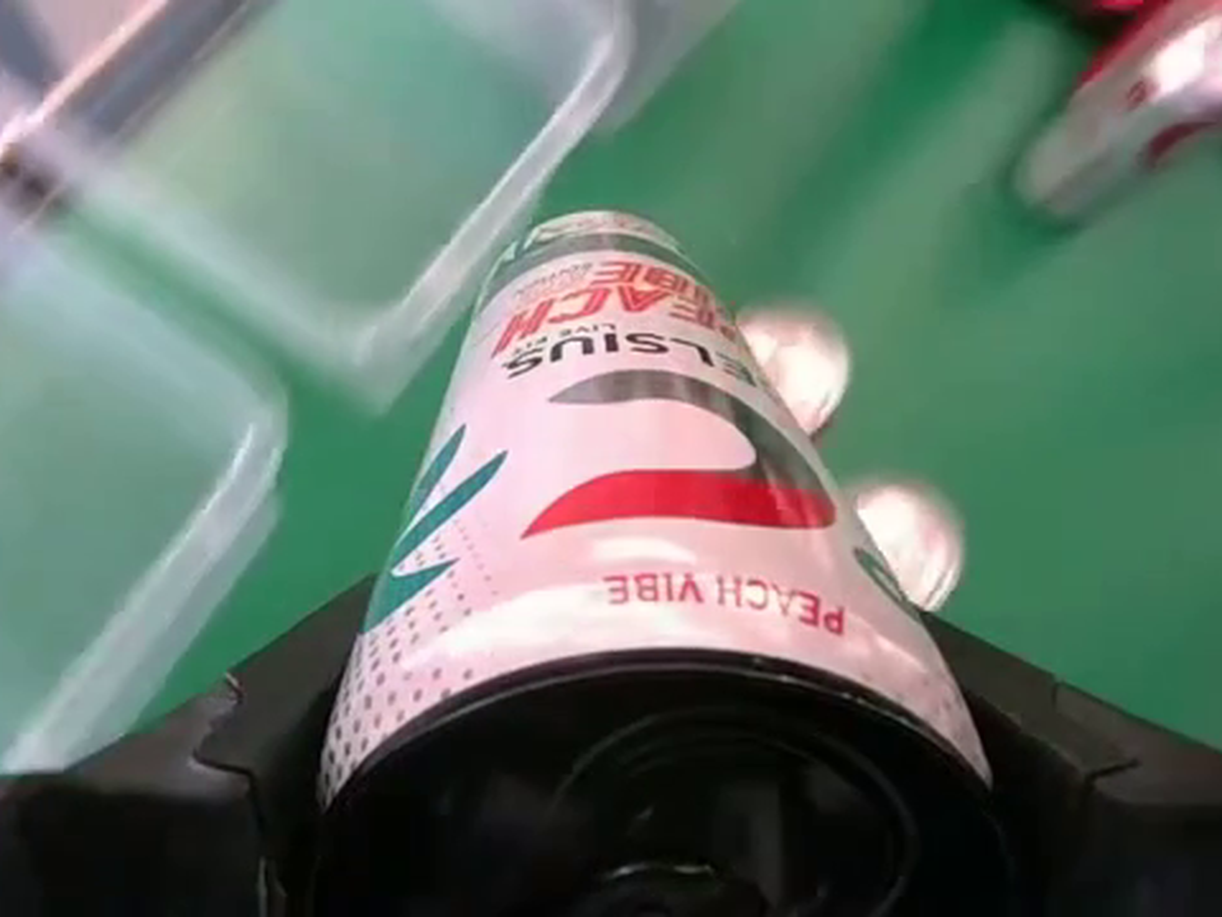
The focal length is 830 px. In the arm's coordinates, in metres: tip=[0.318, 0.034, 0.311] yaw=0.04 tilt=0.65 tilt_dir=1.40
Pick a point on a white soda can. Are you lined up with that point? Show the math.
White soda can: pixel (647, 485)
Going straight down, the gripper lands at: (615, 610)
Gap right in the picture ≈ -0.006 m, after correcting for the viewing angle (in raw pixels, the point is right of the landing spot)
Gap up in the picture ≈ 0.007 m
Picture right, in the arm's axes = (cos(yaw), sin(yaw)) = (cos(0.04), sin(0.04)) = (0.999, 0.040)
Picture up, in the arm's axes = (-sin(yaw), cos(yaw)) = (-0.040, 0.999)
Move = gap right * picture right + gap up * picture up = -0.006 * (0.999, 0.040) + 0.007 * (-0.040, 0.999) = (-0.006, 0.007) m
Target = tip + move = (0.318, 0.034) + (-0.006, 0.007) = (0.312, 0.041) m
Length of the move = sqrt((-0.006)^2 + 0.007^2) = 0.009 m
Lined up (within 0.02 m)? 0.009 < 0.02, so yes
